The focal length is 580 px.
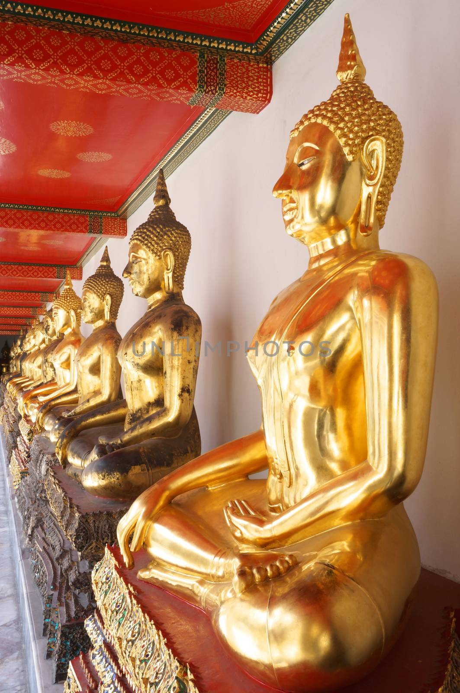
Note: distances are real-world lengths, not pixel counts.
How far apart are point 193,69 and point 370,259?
139cm

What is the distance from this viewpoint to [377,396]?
46.6 inches

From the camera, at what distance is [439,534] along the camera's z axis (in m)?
1.57

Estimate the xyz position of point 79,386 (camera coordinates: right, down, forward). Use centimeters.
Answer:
(-93, 25, 358)

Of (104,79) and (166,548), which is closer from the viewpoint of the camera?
(166,548)

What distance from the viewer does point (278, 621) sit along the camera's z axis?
0.96 metres

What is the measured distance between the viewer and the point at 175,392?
234 centimetres

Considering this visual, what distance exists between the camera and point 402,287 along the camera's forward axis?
46.7 inches

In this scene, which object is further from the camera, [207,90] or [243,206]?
[243,206]

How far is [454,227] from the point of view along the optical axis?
4.98 ft

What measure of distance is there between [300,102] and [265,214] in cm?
48

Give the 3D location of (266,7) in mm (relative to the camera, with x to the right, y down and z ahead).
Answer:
(132, -1232, 2102)

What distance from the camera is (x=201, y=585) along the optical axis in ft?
4.32

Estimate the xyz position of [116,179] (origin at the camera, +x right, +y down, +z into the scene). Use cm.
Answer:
(-79, -115, 401)

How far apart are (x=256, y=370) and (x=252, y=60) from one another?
4.88ft

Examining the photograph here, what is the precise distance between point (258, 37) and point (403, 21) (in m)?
0.77

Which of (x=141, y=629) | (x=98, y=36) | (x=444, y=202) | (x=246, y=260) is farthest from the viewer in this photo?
(x=246, y=260)

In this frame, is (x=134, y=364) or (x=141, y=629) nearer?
(x=141, y=629)

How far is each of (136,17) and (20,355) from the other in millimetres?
10660

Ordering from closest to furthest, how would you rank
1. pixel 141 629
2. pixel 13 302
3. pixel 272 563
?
pixel 272 563 → pixel 141 629 → pixel 13 302

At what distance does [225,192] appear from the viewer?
9.65 feet

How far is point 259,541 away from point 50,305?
10.7 metres

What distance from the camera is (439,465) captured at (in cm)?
157
